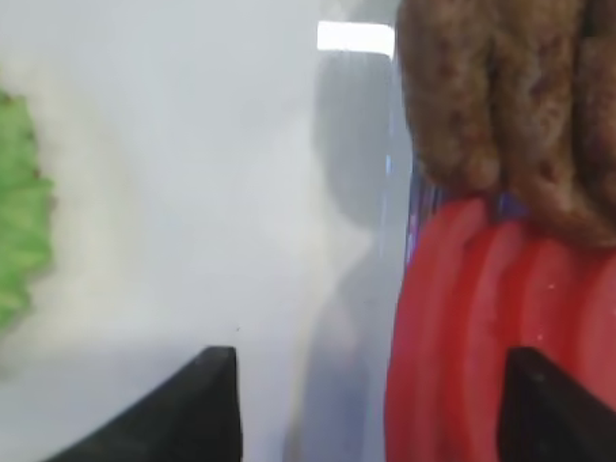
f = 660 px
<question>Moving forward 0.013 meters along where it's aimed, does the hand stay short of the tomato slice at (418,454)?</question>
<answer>yes</answer>
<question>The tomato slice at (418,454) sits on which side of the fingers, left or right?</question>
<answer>right</answer>
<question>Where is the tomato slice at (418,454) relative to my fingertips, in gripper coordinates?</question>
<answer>right: 0.011 meters, then down: 0.032 meters, then forward: 0.025 meters</answer>
